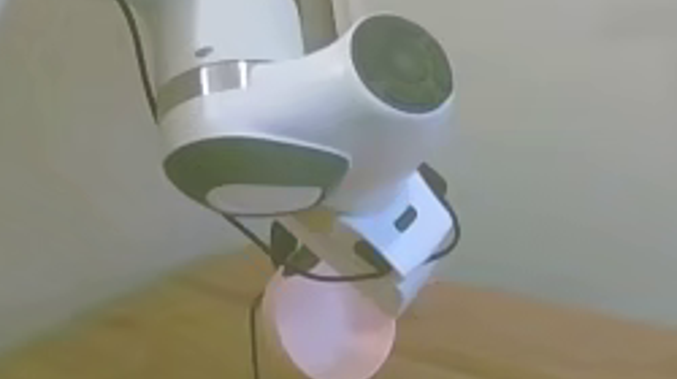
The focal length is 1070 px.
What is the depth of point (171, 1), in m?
0.654
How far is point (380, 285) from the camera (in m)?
0.790
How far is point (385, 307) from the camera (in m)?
0.805
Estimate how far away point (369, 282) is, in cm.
79.8
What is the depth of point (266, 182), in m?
0.619
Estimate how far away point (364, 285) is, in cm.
80.6
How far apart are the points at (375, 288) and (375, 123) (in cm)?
21.8
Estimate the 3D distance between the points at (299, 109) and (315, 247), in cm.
22.5
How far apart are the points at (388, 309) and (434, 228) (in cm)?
8.8
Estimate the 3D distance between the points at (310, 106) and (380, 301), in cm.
24.1
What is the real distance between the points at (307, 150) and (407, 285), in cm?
17.9
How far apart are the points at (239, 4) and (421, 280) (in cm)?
25.2
